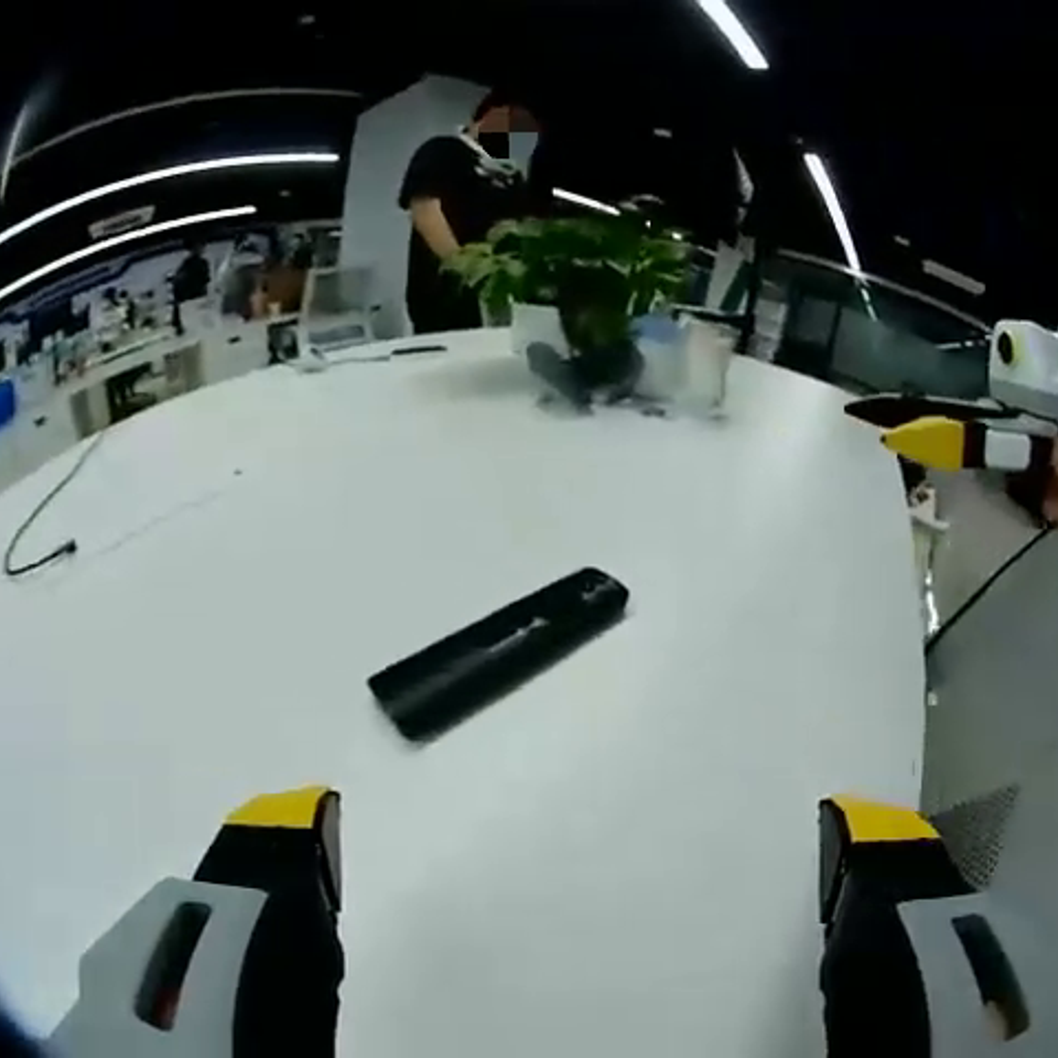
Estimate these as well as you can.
Operator: Hey, can you tell me whether the potted plant is closer to the camera or farther from it than the black remote control?
(1) closer
(2) farther
Robot: 2
Operator: The black remote control won't move. To reach it, does the potted plant go up or down in the image?
(1) down
(2) up
Robot: 1
Operator: Considering only width, is the black remote control too wide to pass between fingers opened to 0.055 metres?
(1) No
(2) Yes
Robot: 1
